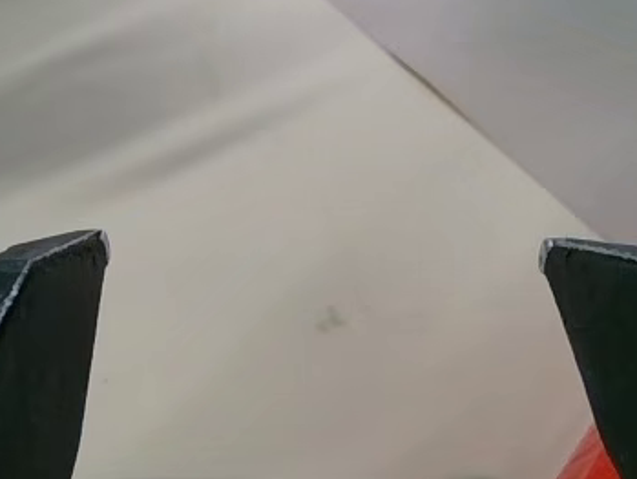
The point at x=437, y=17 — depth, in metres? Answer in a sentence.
In camera coordinates, the point at x=437, y=17 has a depth of 0.362 m.

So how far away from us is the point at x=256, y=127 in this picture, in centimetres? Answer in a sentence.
The distance between the lens and the point at x=256, y=127 is 32.0 cm.

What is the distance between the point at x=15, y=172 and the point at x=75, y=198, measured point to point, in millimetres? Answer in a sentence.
The vector from the point at x=15, y=172 to the point at x=75, y=198 has a length of 34 mm.

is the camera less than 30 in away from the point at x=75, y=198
Yes

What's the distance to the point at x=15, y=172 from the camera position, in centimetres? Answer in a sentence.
In this image, the depth of the point at x=15, y=172 is roughly 30.7 cm.

